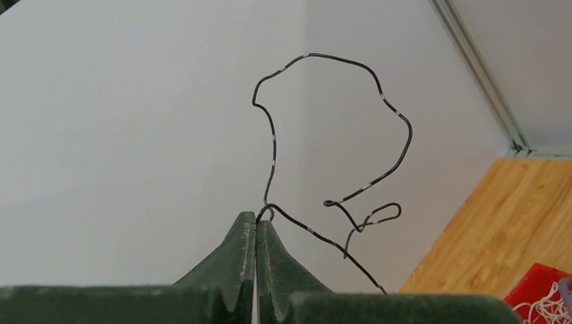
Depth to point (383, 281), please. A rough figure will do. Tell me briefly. Maybe 88 cm.
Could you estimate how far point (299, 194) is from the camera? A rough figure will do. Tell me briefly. Maybe 80 cm.
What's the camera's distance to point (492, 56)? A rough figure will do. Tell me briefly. Roughly 96 cm from the viewpoint.
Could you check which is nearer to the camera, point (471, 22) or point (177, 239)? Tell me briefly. Point (177, 239) is in front.
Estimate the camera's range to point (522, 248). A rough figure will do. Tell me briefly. Looks like 82 cm.
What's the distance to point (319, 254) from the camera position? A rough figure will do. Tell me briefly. 83 cm, roughly.
